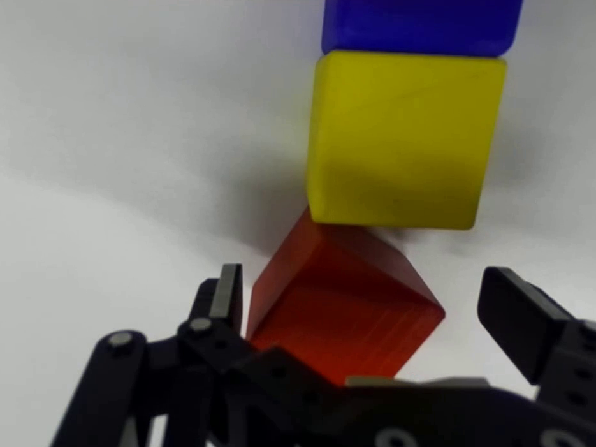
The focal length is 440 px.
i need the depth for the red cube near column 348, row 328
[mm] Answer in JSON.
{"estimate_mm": 146}
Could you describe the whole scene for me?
Three brightly coloured blocks, one red, one yellow and one blue, sit on a pale surface. The red one is turned at an angle and lies nearest the black gripper, whose fingers are on either side of it. The yellow block is in the middle, and the blue one is partly cut off at the top of the view.
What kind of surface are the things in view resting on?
A plain, pale surface
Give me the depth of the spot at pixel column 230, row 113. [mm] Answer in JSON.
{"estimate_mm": 171}
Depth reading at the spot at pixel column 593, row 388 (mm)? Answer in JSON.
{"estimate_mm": 88}
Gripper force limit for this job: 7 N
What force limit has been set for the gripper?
The gripper force limit is set to 7 N.
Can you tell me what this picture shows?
A black gripper is positioned around a red block, with a yellow block and a blue block lined up beyond it.
